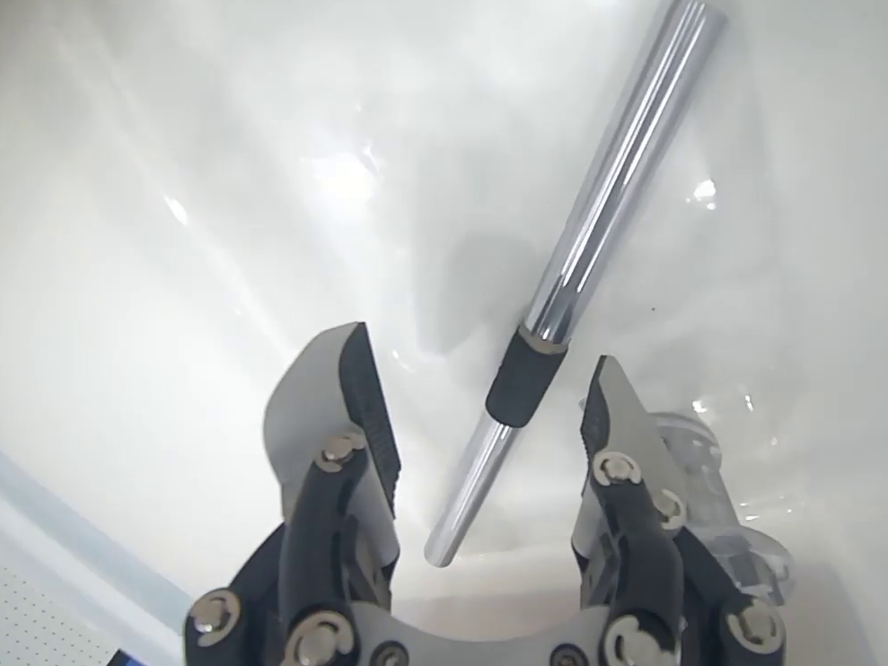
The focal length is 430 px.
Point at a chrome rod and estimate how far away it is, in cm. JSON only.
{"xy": [608, 213], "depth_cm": 11.7}
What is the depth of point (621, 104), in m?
0.104
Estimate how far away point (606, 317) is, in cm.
13.8
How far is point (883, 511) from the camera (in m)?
0.167
